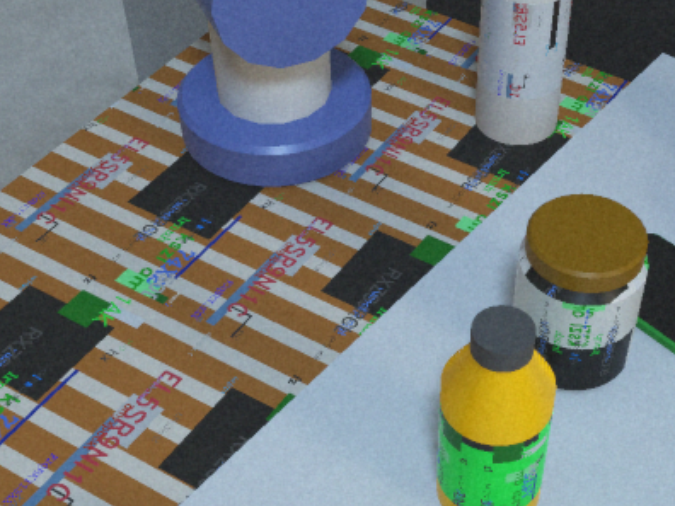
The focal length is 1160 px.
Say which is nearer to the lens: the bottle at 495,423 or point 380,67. The bottle at 495,423 sits closer.
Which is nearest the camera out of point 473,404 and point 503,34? Point 473,404, by the look of it.
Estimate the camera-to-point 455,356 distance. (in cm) 55.2 cm.
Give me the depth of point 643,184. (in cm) It's roughly 78.3 cm from the lens.
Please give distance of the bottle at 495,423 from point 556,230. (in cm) 13.0 cm or so.
